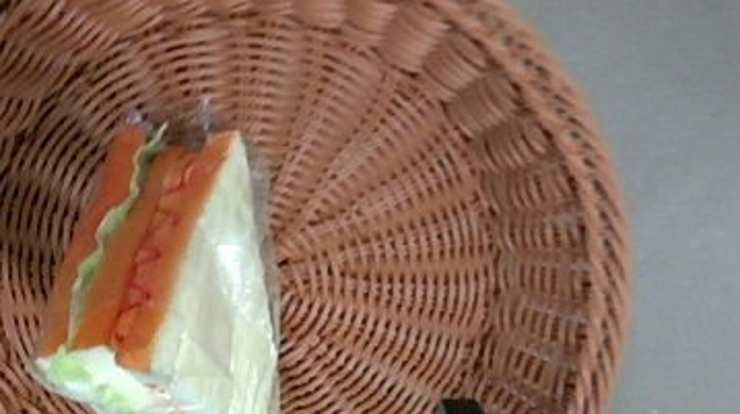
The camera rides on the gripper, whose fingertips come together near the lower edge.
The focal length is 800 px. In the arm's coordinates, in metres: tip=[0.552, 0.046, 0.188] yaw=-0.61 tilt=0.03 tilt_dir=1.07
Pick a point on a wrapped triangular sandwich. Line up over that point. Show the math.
Wrapped triangular sandwich: pixel (163, 299)
Going straight down, the gripper lands at: (231, 267)
Offset right in the picture ≈ -0.018 m
Offset up in the picture ≈ 0.001 m
Picture right, in the arm's axes = (cos(yaw), sin(yaw)) = (cos(-0.61), sin(-0.61)) = (0.820, -0.573)
Picture up, in the arm's axes = (-sin(yaw), cos(yaw)) = (0.573, 0.820)
Move = offset right * picture right + offset up * picture up = -0.018 * (0.820, -0.573) + 0.001 * (0.573, 0.820) = (-0.014, 0.011) m
New position = tip + move = (0.552, 0.046) + (-0.014, 0.011) = (0.538, 0.057) m
Length of the move = sqrt((-0.014)^2 + 0.011^2) = 0.018 m
Lined up before moving (within 0.02 m)? 0.018 < 0.02, so yes
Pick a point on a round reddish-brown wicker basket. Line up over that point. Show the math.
Round reddish-brown wicker basket: pixel (471, 167)
Going straight down, the gripper lands at: (231, 267)
Offset right in the picture ≈ 0.097 m
Offset up in the picture ≈ 0.023 m
Picture right, in the arm's axes = (cos(yaw), sin(yaw)) = (cos(-0.61), sin(-0.61)) = (0.820, -0.573)
Picture up, in the arm's axes = (-sin(yaw), cos(yaw)) = (0.573, 0.820)
Move = offset right * picture right + offset up * picture up = 0.097 * (0.820, -0.573) + 0.023 * (0.573, 0.820) = (0.093, -0.037) m
New position = tip + move = (0.552, 0.046) + (0.093, -0.037) = (0.645, 0.009) m
Length of the move = sqrt(0.093^2 + (-0.037)^2) = 0.100 m
Lined up before moving (within 0.02 m)? 0.100 >= 0.02, so no
